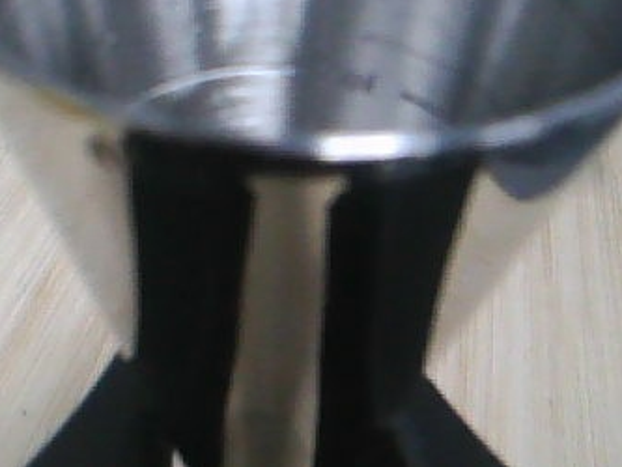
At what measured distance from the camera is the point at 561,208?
0.874 ft

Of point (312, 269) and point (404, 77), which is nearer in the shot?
point (312, 269)

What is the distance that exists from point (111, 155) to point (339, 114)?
6.0cm

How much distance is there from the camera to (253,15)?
0.341 feet

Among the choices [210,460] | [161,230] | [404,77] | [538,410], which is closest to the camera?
[161,230]

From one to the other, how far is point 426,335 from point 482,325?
0.162 meters

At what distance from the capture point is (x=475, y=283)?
0.068 metres

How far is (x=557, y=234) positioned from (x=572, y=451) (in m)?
0.070

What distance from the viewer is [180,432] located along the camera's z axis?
81mm

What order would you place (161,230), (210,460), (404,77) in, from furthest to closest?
(404,77), (210,460), (161,230)

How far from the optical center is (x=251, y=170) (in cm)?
5.0

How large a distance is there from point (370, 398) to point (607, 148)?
0.777 ft

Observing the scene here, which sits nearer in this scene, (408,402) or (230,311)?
(230,311)

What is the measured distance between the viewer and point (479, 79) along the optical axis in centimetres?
9.8

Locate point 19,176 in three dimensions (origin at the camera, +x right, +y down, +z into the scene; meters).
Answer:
(-0.079, -0.015, 0.247)

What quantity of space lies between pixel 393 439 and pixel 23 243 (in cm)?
16.6

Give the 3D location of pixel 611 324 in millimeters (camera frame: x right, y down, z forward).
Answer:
(74, 22, 236)

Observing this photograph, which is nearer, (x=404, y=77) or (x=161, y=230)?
(x=161, y=230)

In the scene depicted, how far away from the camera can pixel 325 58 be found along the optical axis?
0.351ft

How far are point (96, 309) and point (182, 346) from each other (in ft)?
0.510

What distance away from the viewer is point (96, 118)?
0.050 m

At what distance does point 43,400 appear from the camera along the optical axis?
0.197m

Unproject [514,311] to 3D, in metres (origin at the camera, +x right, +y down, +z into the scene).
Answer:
(0.050, 0.019, 0.235)
